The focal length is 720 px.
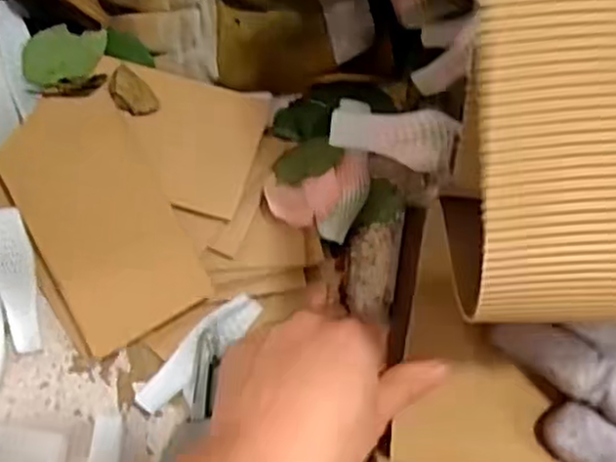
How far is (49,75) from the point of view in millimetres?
444

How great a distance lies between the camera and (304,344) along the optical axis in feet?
1.105

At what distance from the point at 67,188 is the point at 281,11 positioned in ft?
0.574

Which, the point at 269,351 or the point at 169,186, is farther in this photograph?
the point at 169,186

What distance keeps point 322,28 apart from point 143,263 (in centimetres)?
18.6

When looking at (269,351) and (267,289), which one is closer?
(269,351)

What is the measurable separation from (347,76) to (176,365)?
8.25 inches

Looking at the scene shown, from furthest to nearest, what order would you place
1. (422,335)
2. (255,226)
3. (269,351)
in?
(255,226) > (422,335) > (269,351)

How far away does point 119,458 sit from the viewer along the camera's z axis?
0.444m

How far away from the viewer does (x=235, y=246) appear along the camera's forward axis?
16.93 inches

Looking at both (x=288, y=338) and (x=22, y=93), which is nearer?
(x=288, y=338)

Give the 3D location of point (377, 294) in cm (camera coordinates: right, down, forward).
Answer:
(4.4, 4.0, 46.1)

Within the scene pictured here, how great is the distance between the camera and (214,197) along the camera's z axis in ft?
1.396

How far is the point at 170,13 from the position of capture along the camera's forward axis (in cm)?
45.9

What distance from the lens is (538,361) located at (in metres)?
0.373

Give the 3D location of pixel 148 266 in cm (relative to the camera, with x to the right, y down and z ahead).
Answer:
(-9.3, 2.0, 42.4)

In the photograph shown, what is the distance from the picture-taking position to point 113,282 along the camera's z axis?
16.84 inches

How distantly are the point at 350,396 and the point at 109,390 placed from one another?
193 millimetres

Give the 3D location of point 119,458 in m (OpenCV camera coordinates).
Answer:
(-0.114, 0.137, 0.444)

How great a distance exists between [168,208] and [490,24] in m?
0.259

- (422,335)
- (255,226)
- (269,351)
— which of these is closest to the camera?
(269,351)

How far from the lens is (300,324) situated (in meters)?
0.342

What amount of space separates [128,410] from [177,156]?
16.0cm
